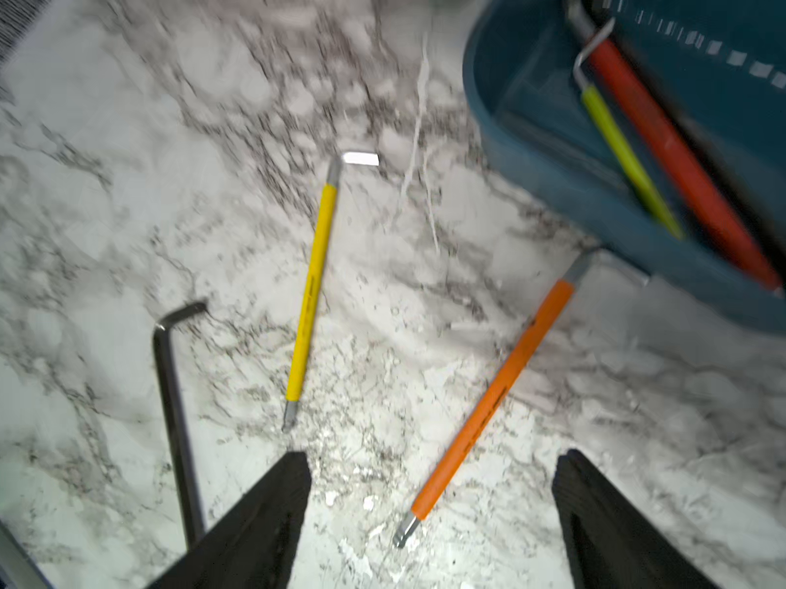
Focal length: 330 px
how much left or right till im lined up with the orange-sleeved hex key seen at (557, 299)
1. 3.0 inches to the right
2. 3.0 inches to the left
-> 1.
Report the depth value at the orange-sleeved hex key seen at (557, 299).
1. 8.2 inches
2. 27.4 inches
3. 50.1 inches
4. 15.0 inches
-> 1.
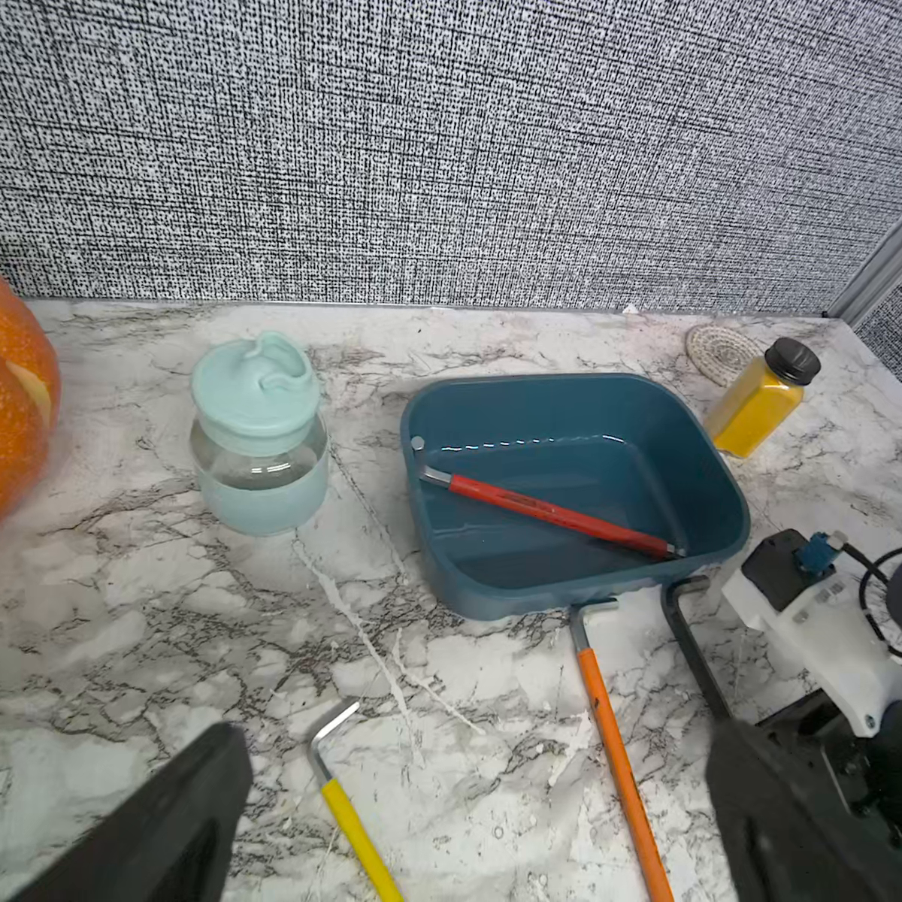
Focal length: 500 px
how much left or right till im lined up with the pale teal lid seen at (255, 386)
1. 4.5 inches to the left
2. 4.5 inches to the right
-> 1.
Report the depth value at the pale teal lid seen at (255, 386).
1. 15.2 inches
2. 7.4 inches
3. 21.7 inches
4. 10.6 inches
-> 4.
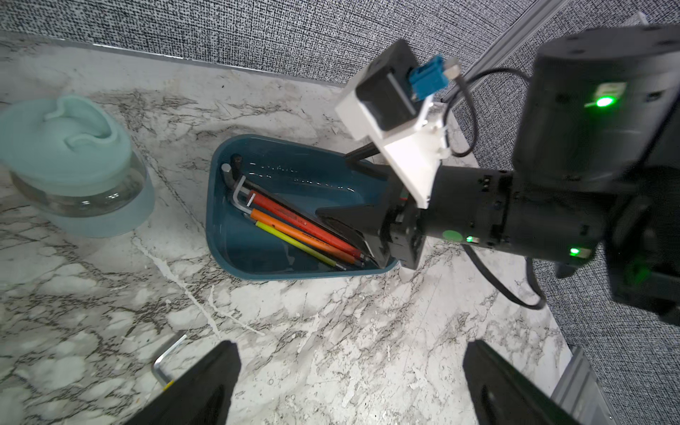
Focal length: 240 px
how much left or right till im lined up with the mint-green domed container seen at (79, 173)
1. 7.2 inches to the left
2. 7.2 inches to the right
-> 1.
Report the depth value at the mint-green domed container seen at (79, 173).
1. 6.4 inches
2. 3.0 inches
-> 1.
